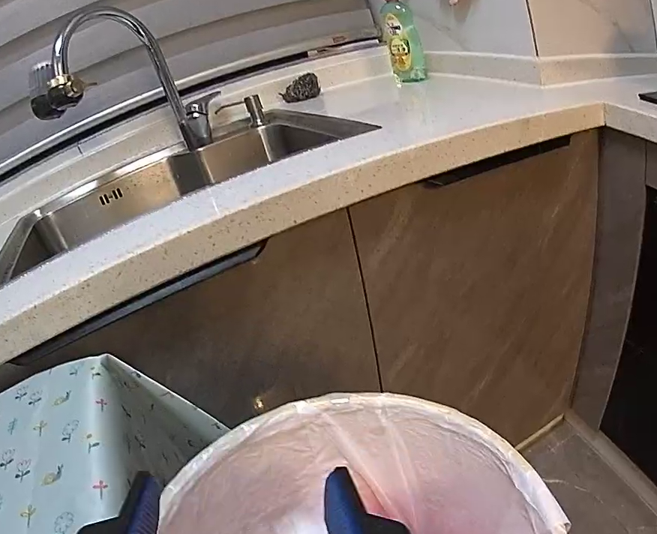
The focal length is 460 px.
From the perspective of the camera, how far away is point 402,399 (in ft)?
1.008

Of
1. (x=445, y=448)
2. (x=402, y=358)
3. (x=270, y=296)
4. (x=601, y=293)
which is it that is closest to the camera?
(x=445, y=448)

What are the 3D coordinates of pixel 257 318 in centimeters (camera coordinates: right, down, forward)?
(-8.1, 5.9, 52.7)

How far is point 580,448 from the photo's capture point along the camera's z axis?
38.17 inches

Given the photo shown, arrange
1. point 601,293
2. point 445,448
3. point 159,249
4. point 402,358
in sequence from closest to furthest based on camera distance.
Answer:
1. point 445,448
2. point 159,249
3. point 402,358
4. point 601,293

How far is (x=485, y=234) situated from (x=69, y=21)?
0.705 m

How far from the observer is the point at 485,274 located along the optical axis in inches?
26.53

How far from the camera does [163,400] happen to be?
0.456 meters

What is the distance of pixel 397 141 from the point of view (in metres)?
0.549

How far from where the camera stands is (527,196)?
2.154 feet

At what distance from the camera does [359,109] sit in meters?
0.771

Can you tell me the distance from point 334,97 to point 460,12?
338 millimetres

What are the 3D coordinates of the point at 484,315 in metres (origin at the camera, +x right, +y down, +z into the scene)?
(0.249, 0.066, 0.708)

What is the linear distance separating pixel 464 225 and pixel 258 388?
35.1 centimetres

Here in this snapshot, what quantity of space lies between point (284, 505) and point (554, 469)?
881mm

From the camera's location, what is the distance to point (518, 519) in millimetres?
240

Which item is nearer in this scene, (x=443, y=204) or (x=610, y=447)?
(x=443, y=204)

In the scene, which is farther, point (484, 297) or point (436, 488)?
point (484, 297)

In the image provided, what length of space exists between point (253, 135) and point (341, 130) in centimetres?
27.6

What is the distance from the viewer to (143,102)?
92.9 cm

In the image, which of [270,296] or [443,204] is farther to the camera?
[443,204]

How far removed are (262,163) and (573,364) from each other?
0.785 m

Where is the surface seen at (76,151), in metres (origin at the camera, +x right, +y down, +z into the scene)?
(-0.513, -0.270, 0.869)
